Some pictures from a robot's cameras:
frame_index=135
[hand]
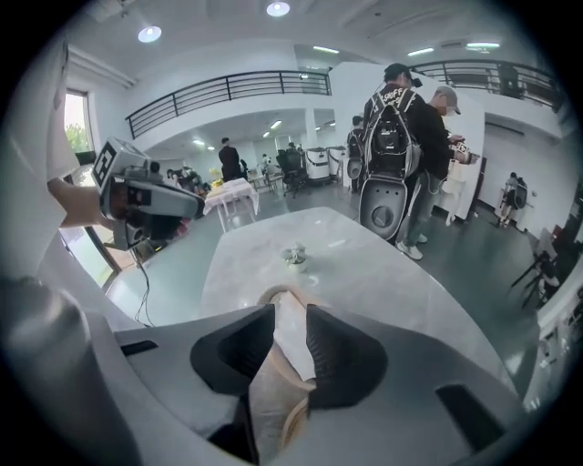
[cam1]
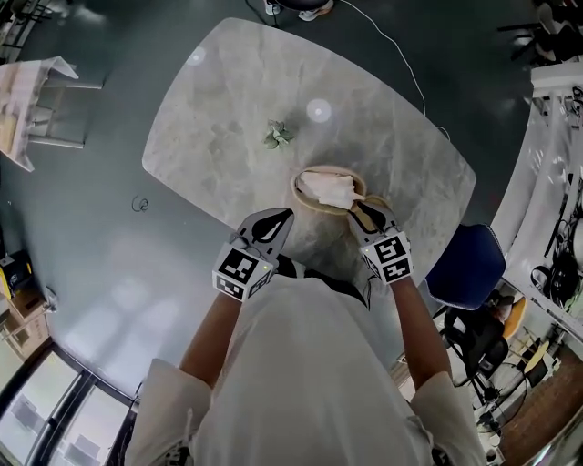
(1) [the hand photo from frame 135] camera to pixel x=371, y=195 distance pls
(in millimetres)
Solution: Roughly 931 mm.
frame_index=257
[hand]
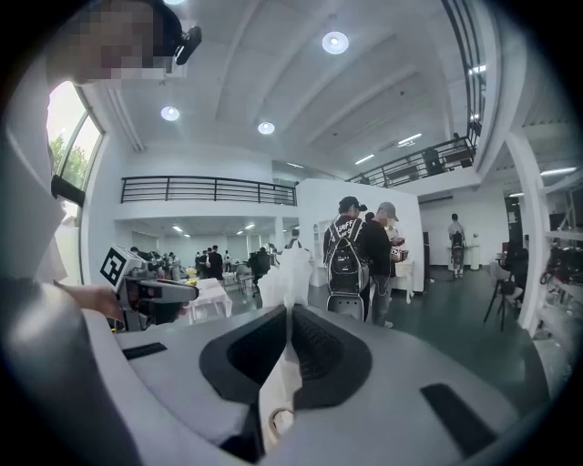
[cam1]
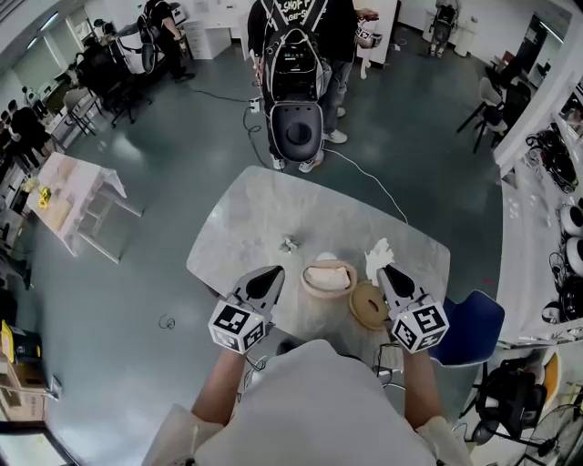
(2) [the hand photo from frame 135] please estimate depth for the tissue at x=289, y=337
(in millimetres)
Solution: Roughly 225 mm.
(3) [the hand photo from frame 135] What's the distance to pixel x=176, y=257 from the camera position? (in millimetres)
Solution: Roughly 2067 mm.
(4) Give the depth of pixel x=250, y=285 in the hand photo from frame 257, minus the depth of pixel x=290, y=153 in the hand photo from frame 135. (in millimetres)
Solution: 963 mm.
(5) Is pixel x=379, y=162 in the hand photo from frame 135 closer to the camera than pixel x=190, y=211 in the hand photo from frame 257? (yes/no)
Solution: Yes.
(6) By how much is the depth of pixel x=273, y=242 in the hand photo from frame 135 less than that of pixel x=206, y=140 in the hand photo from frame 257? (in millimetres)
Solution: 3164 mm.
